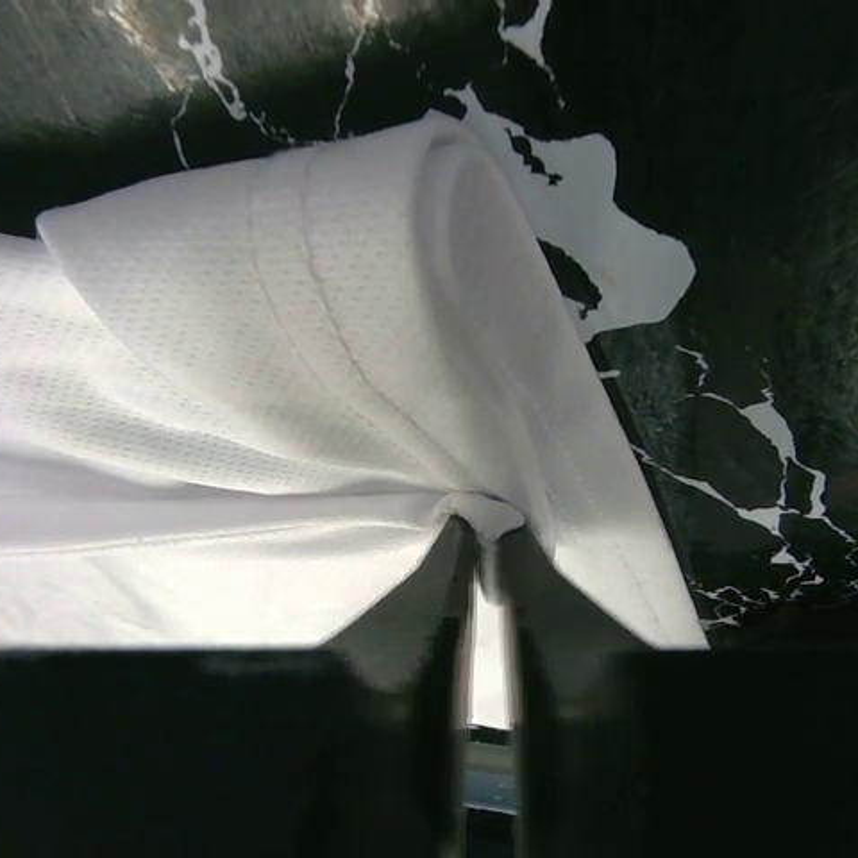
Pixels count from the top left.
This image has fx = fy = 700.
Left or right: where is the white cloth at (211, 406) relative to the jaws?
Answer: Left.
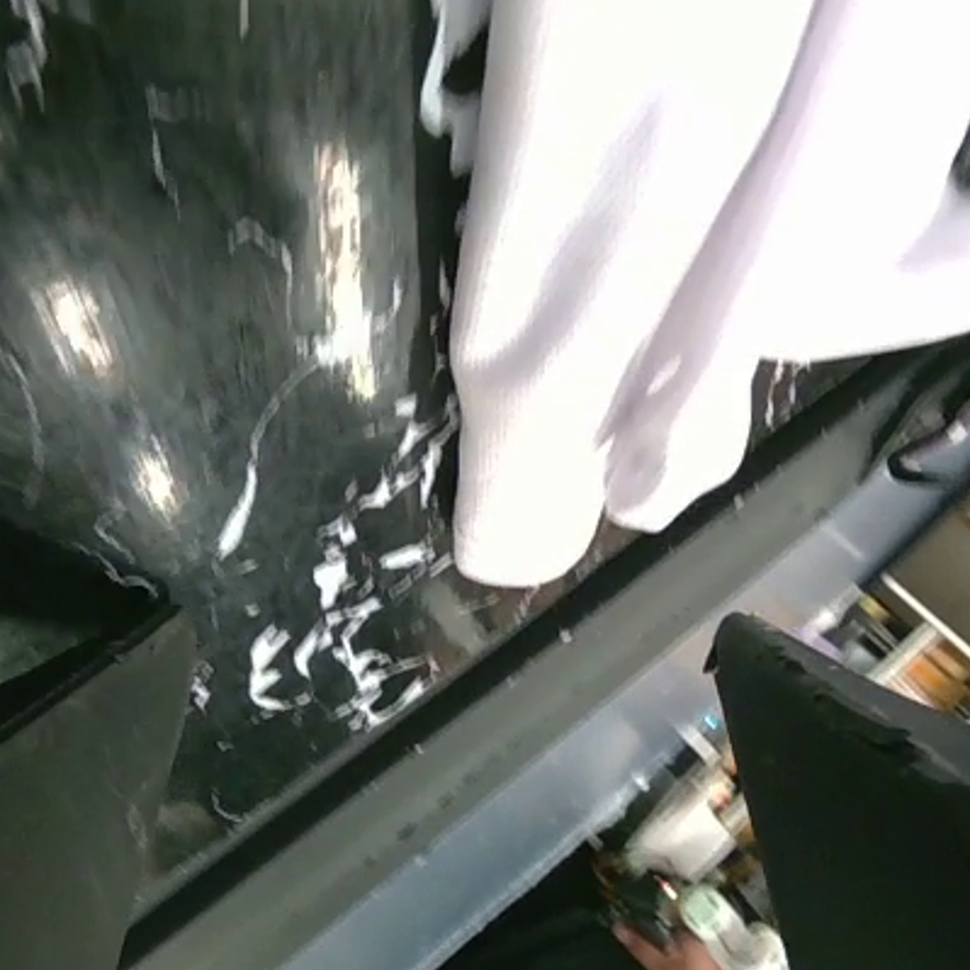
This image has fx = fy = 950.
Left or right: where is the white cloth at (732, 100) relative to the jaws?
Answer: Right.
